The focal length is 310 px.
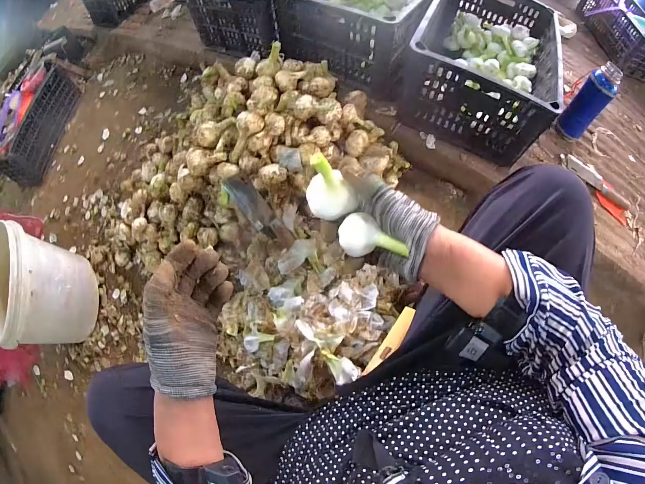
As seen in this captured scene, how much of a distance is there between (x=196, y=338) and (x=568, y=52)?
1.258 meters

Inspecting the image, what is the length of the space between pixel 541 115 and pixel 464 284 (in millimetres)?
411

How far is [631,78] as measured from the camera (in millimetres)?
619

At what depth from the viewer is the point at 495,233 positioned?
0.316 metres

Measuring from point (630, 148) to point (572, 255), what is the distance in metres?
0.857

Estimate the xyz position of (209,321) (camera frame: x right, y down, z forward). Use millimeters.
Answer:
(-125, 86, 320)

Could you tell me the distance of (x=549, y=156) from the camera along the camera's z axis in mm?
616

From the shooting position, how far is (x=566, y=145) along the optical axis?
622 millimetres

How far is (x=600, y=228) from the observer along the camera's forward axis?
558mm

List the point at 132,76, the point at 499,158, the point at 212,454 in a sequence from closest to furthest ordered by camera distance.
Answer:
1. the point at 212,454
2. the point at 499,158
3. the point at 132,76

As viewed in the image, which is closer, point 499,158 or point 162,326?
point 162,326

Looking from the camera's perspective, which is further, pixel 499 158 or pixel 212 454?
pixel 499 158

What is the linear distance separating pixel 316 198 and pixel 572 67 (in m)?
1.048

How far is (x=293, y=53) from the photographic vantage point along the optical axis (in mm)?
691

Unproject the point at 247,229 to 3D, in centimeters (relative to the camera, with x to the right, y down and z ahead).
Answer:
(-16.2, -2.6, 66.8)

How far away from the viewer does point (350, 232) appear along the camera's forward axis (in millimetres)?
322

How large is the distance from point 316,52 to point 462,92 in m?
0.365

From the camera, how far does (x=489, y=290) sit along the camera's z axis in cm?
26.7

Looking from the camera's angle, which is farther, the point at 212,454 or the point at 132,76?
the point at 132,76

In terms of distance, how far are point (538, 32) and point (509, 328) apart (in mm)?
788

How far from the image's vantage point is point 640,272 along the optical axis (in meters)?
0.532

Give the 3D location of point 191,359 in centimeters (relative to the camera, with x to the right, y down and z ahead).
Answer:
(-12.6, 10.9, 26.2)

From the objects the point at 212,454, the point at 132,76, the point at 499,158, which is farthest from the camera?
the point at 132,76
